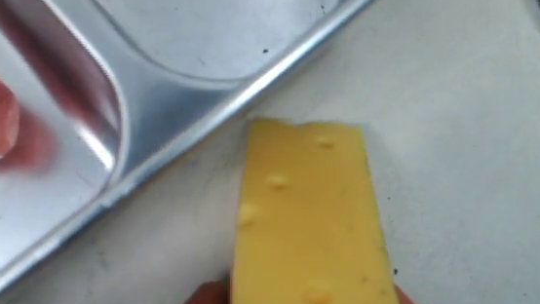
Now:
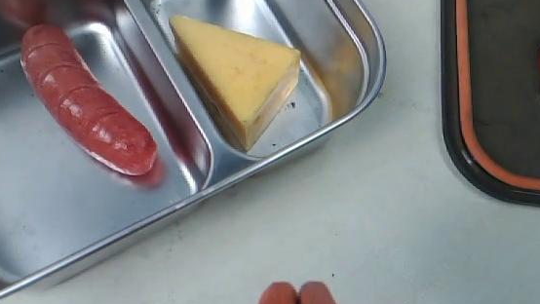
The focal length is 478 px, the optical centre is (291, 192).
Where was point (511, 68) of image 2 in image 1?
out of view
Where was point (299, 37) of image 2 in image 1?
out of view
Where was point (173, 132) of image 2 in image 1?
[45, 62]
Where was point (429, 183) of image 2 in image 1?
[526, 76]
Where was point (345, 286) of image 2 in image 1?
[424, 288]
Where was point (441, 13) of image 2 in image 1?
out of view
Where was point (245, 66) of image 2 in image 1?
out of view
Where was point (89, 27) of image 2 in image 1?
out of view
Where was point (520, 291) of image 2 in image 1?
out of view
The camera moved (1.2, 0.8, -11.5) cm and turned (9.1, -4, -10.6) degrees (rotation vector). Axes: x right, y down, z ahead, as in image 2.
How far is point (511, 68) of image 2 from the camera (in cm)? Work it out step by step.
Match in image 1: out of view, so can't triangulate
Depth by eye ≈ 28.9 cm
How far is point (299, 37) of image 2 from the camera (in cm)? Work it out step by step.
Match in image 1: out of view, so can't triangulate
Depth by eye ≈ 27.3 cm
